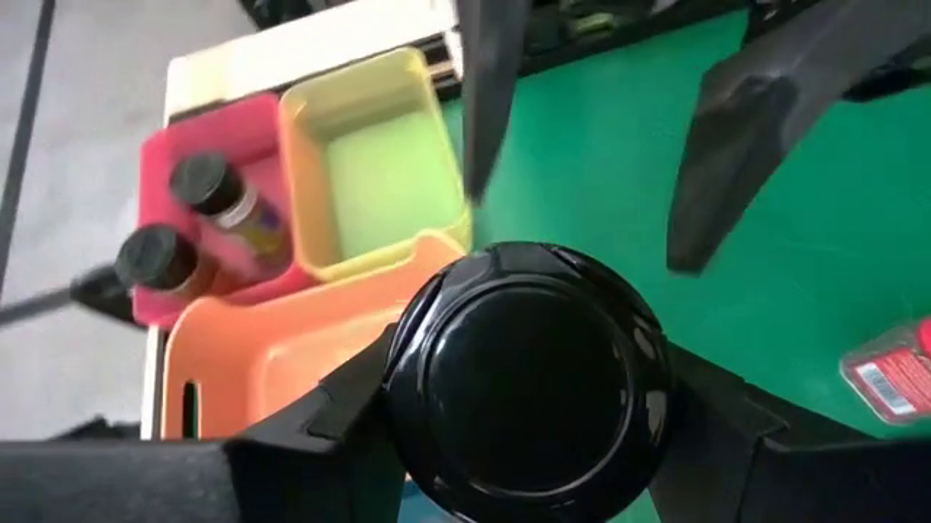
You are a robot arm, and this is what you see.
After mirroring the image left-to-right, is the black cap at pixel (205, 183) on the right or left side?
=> right
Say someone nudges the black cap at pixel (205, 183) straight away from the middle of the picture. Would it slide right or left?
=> left
